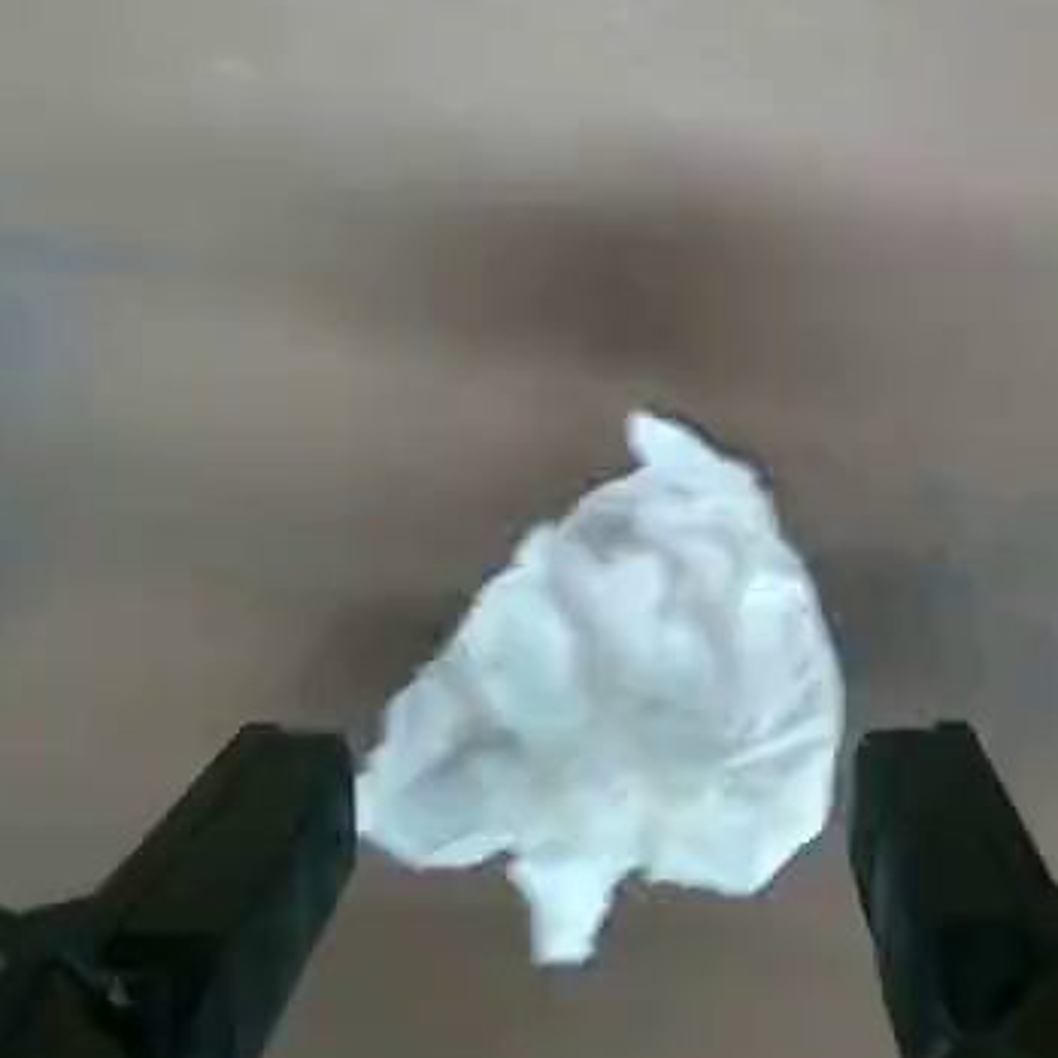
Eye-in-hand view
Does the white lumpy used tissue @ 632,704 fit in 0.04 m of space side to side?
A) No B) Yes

A) No

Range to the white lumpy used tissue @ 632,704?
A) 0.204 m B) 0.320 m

A) 0.204 m

